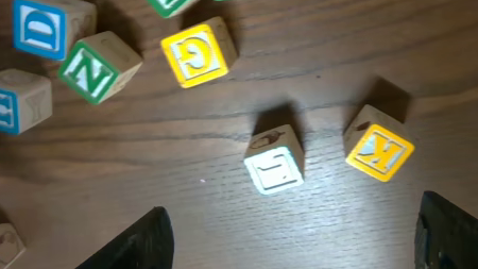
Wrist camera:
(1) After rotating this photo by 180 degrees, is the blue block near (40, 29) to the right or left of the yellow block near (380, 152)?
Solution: right
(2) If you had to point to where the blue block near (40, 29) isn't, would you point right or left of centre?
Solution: right
